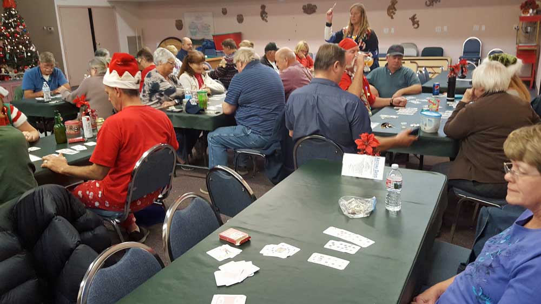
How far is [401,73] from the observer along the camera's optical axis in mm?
4941

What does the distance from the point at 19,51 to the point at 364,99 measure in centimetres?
804

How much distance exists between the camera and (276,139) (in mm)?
3912

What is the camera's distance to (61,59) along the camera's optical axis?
1120 cm

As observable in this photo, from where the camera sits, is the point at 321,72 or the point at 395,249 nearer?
the point at 395,249

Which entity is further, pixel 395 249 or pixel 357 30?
pixel 357 30

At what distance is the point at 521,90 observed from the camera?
3.03 m

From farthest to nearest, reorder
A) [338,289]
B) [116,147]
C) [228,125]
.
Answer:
[228,125], [116,147], [338,289]

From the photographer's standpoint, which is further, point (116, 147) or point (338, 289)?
point (116, 147)

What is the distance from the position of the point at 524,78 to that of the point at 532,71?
217 mm

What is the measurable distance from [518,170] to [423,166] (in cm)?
365

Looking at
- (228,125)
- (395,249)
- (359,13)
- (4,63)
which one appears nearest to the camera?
(395,249)

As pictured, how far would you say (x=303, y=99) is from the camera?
308 cm

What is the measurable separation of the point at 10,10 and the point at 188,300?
987cm

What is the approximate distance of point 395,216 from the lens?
1.95 m

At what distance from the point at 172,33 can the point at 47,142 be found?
10.8 meters

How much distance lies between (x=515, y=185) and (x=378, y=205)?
2.48 feet

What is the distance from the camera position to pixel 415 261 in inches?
63.3

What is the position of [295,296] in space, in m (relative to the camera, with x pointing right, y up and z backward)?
(0.08, -0.48, -1.39)

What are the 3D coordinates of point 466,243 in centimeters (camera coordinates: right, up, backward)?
(148, -69, -317)

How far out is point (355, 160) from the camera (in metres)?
2.41

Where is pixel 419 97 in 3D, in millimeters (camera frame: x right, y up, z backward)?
(1712, 628, -4820)

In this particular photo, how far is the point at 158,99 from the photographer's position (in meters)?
4.76
